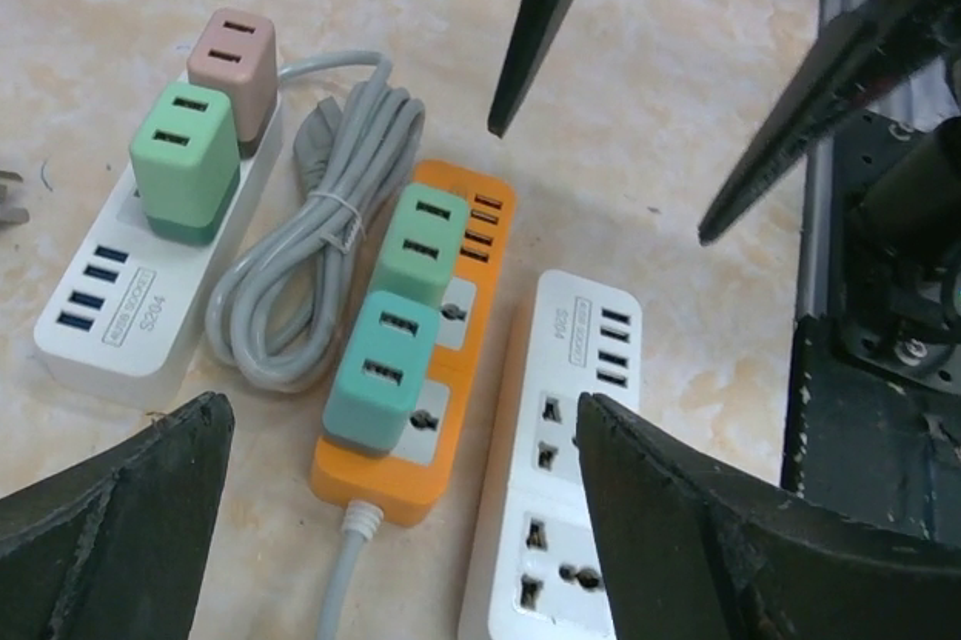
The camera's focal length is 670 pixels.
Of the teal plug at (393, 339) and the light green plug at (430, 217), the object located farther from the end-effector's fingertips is the light green plug.
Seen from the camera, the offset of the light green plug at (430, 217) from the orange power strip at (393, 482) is 0.01 m right, 0.09 m up and 0.00 m forward.
